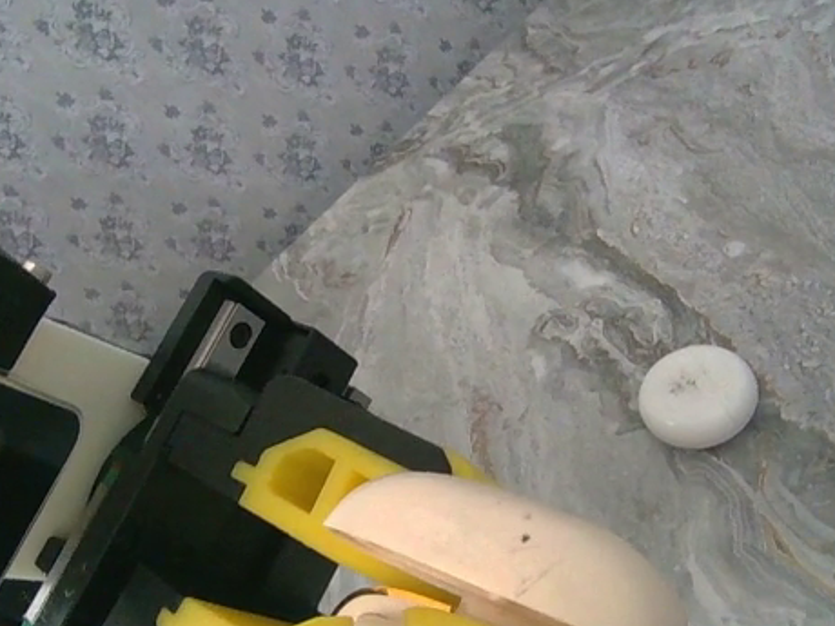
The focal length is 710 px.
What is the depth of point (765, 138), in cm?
39.1
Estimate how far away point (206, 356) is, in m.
0.14
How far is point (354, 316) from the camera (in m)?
0.53
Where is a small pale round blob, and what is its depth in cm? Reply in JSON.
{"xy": [701, 391], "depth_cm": 30.6}
